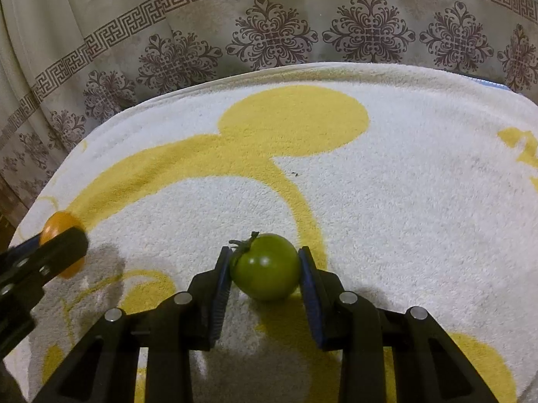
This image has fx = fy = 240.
If someone pokes the right side of the orange tomato near <61, 219> from the camera's perspective, does it slide closer or farther with respect to the green tomato near <265, 265>?
farther

Drawing a vertical line through the orange tomato near <61, 219>, how many of the green tomato near <265, 265> and the orange tomato near <61, 219> lie strictly to its right in the picture: none or one?
one

